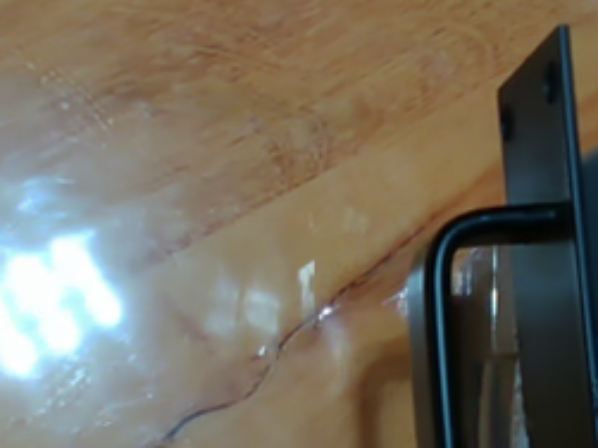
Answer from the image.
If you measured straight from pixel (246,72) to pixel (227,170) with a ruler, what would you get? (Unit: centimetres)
3.6 cm
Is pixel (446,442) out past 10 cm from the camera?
yes
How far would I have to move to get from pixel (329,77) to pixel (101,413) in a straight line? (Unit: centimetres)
14.4 cm
